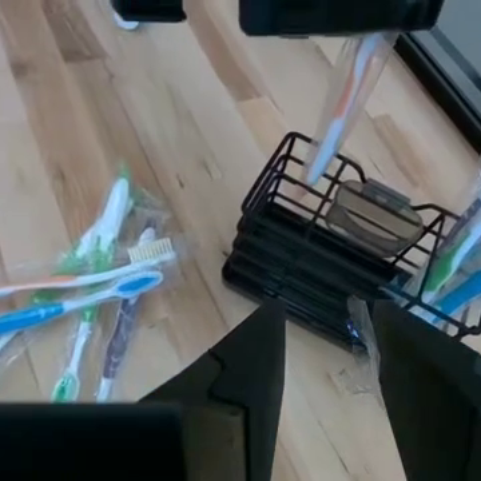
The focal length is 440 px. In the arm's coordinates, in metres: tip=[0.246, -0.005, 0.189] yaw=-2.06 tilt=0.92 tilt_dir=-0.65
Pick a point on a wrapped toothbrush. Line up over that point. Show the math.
Wrapped toothbrush: at (338, 98)
Where the gripper would land: (237, 430)
Gap right in the image ≈ 0.020 m
Gap up in the image ≈ 0.124 m
Image right, in the arm's axes = (cos(yaw), sin(yaw)) = (cos(-2.06), sin(-2.06)) = (-0.470, -0.883)
Image up, in the arm's axes = (-sin(yaw), cos(yaw)) = (0.883, -0.470)
Move = gap right × image right + gap up × image up = 0.020 × (-0.470, -0.883) + 0.124 × (0.883, -0.470) = (0.100, -0.076) m
Target = tip + move = (0.246, -0.005) + (0.100, -0.076) = (0.346, -0.081) m
Distance to move = √(0.100² + (-0.076)²) = 0.126 m
Lined up to begin with (within 0.02 m)? 0.126 ≥ 0.02, so no
